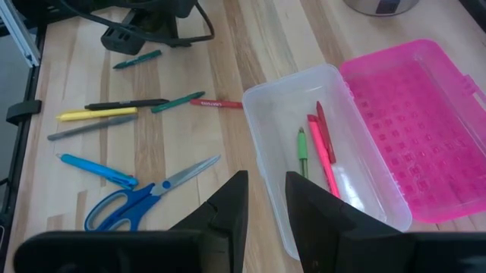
A card covers exactly one half of the image, left or right. Which half must it be if the dark green pen at pixel (149, 56) is showing? Right
Do you disagree or agree: the gripper isn't to the right of the dark green pen at pixel (149, 56) in the wrist camera image. Disagree
If y grows downward from the top of the photo, does the dark green pen at pixel (149, 56) have a smaller y than the red crayon at pixel (205, 102)? Yes
